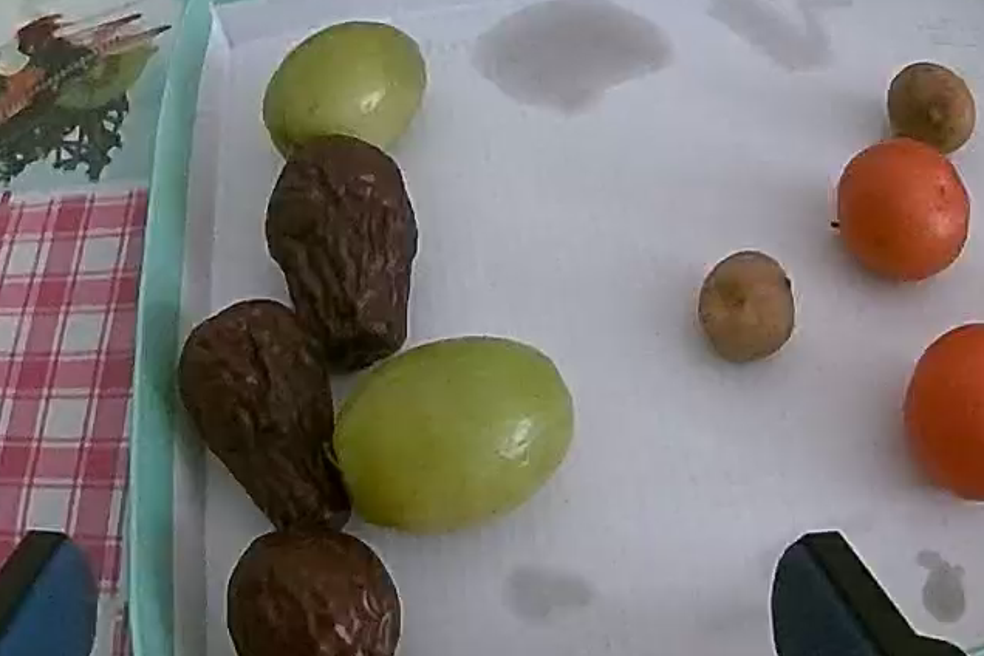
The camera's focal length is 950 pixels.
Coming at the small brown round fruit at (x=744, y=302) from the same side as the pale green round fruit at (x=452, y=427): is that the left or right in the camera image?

left

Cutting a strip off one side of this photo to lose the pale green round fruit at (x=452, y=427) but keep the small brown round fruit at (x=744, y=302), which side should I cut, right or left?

left

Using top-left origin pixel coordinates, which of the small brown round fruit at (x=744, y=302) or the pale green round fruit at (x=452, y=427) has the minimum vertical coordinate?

the small brown round fruit

